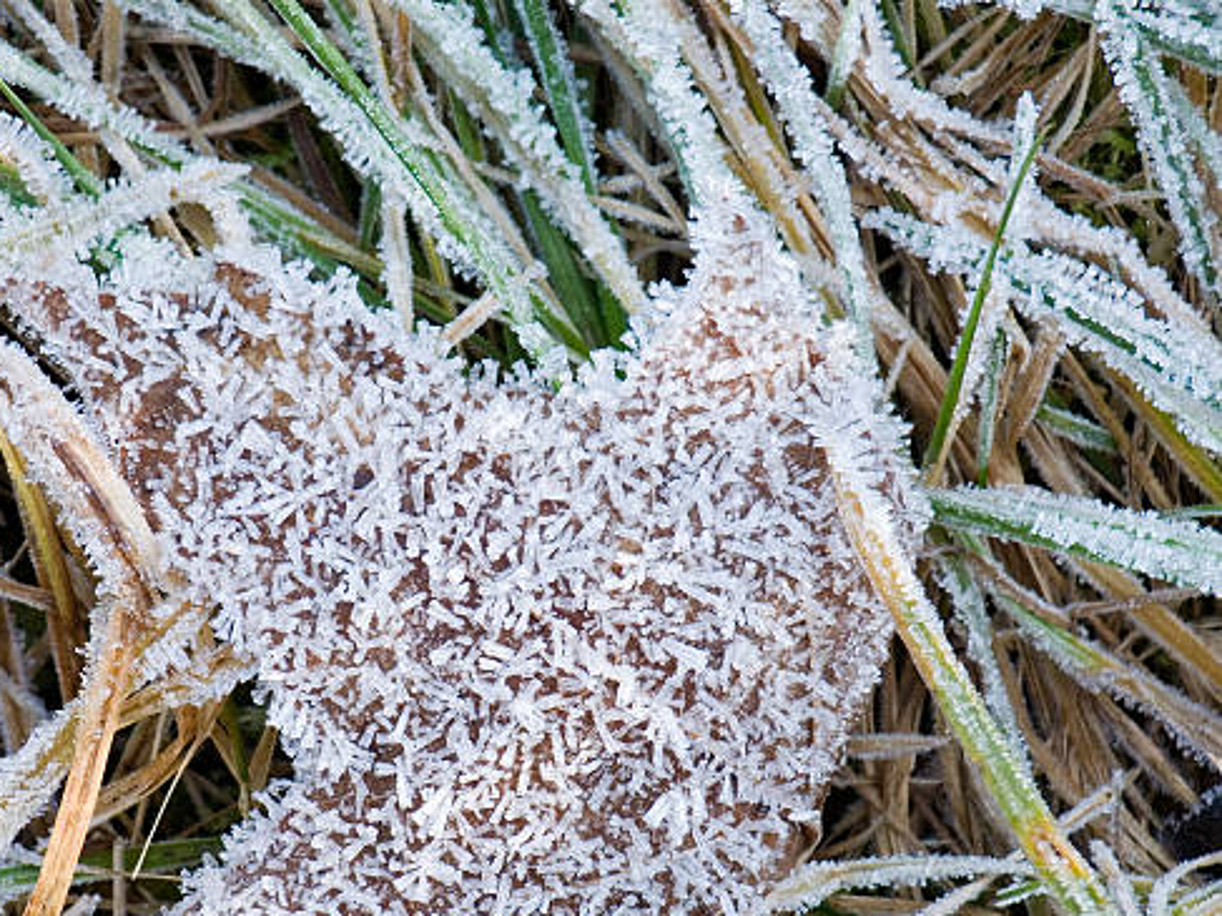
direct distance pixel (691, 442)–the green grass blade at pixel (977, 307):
22 millimetres
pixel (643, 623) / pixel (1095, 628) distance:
40 millimetres
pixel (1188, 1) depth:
156 millimetres
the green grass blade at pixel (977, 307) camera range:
151 millimetres
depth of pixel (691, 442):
148 millimetres
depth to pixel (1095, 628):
165 millimetres
